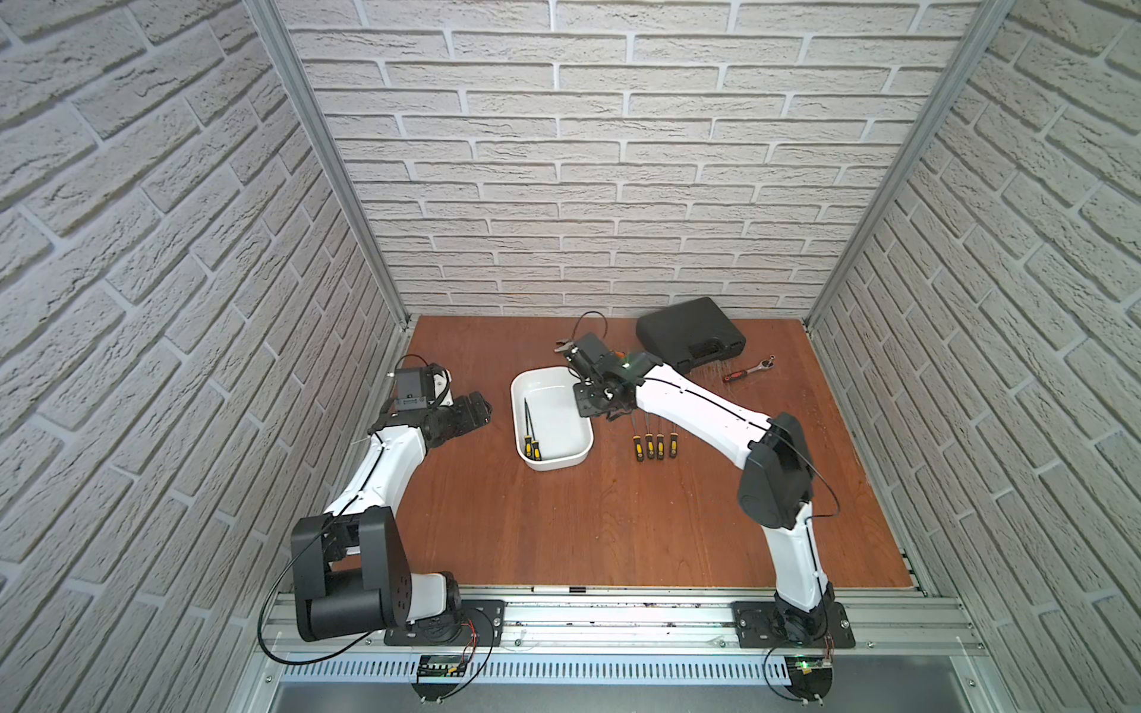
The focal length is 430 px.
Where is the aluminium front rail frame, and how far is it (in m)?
(623, 641), 0.750 m
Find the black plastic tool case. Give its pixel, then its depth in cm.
(704, 333), 114.8 cm
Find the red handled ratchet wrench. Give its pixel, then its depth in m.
(766, 363), 1.115 m
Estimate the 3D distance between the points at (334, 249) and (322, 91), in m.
0.301
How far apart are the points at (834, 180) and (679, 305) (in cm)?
45.9
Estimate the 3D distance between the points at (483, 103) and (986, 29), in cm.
87.4
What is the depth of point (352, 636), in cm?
44.5
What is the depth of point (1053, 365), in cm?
61.6
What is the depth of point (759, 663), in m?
0.721
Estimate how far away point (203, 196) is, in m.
0.605
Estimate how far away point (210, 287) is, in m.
0.620
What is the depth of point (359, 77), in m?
0.796
